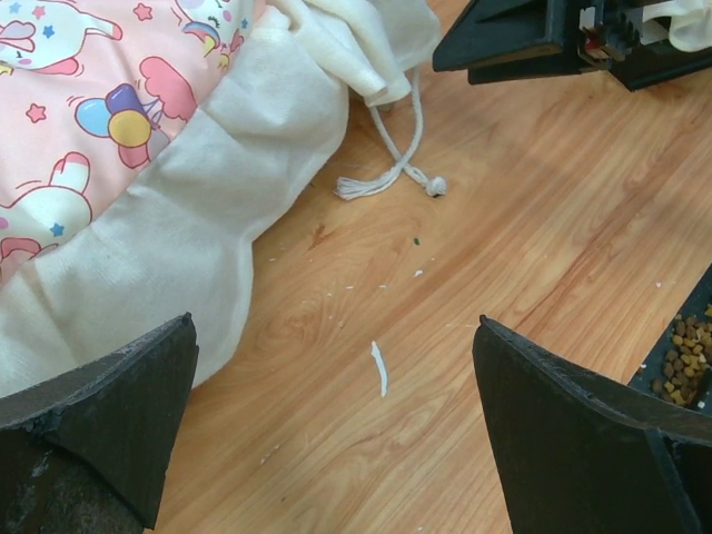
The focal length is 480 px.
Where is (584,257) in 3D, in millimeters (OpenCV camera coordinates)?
(158, -7, 338)

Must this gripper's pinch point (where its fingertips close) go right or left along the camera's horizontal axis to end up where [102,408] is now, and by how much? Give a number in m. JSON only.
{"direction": "left", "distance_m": 0.040}

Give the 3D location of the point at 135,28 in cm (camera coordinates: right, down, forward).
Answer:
(-8.2, -8.9, 17.5)

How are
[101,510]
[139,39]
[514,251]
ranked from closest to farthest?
[101,510], [139,39], [514,251]

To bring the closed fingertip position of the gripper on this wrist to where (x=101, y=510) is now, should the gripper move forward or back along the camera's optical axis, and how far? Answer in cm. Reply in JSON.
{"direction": "back", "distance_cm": 6.2}

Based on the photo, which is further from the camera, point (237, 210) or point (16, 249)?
point (237, 210)

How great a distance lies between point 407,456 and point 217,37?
221 millimetres

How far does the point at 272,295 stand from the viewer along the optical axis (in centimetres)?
30.3

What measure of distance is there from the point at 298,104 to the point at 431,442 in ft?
0.62

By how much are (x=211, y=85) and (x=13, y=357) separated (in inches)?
4.80

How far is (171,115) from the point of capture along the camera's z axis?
0.18 meters

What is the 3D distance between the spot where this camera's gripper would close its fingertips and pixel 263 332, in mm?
150

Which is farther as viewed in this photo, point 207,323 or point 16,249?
point 207,323

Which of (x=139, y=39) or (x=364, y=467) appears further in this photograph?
(x=364, y=467)

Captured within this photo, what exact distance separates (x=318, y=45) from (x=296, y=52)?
0.01m

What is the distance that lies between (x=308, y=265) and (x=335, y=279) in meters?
0.02

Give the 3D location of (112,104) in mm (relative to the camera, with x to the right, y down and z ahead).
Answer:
(-84, -56, 162)

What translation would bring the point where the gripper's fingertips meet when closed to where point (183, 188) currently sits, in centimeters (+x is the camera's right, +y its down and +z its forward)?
(-6.3, -5.0, 4.1)

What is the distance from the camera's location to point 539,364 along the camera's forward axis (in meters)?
0.11

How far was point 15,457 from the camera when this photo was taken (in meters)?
0.06

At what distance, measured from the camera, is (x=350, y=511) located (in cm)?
24.1

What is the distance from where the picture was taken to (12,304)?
14.2 centimetres

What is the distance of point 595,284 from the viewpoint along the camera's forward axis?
1.070 ft

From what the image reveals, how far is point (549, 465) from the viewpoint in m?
0.10

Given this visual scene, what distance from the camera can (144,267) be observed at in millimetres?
170

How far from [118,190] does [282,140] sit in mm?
85

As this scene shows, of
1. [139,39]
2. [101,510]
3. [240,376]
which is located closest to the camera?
[101,510]
